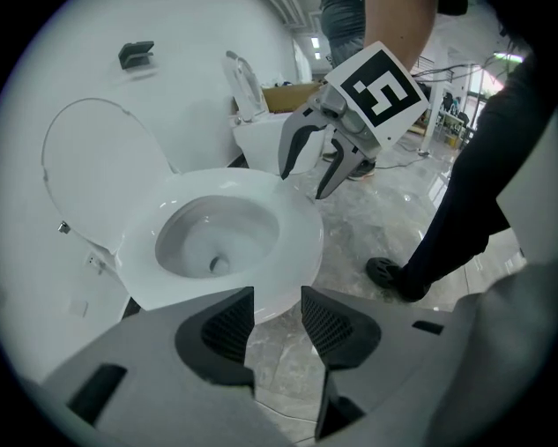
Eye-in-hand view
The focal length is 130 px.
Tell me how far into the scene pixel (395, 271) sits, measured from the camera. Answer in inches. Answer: 18.6 inches
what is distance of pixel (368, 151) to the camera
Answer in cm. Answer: 13.3 centimetres
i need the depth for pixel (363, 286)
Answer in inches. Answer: 19.5 inches
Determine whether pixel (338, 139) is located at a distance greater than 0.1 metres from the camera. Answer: yes
